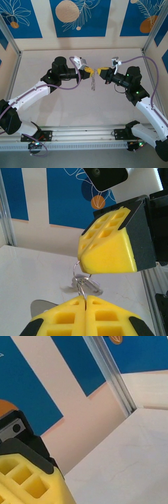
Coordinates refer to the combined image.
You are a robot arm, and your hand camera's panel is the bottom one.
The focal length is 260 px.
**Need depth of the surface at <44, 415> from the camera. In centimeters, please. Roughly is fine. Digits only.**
83

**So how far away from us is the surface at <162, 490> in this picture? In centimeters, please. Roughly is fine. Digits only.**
55

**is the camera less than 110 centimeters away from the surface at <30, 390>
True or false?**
true

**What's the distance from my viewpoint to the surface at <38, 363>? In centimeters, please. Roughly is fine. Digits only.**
80

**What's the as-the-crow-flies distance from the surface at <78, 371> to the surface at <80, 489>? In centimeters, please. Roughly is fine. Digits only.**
39

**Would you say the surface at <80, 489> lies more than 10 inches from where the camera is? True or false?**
true

